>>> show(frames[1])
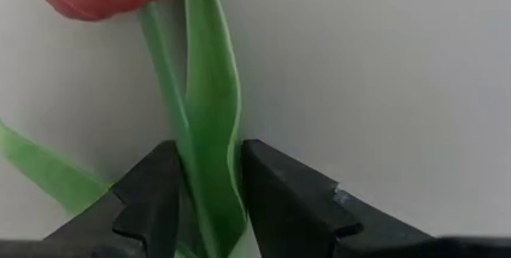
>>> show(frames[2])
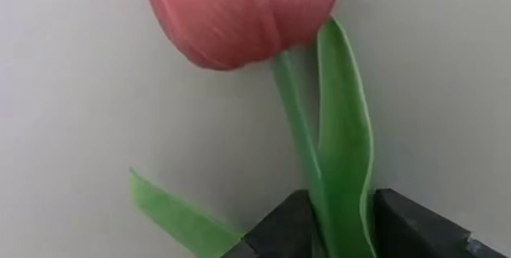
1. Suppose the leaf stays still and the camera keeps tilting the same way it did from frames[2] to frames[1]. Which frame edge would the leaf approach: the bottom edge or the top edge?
The top edge
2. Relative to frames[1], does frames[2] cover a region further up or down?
Up
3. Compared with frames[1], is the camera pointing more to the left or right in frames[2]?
Left
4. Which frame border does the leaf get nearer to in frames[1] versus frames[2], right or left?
Left
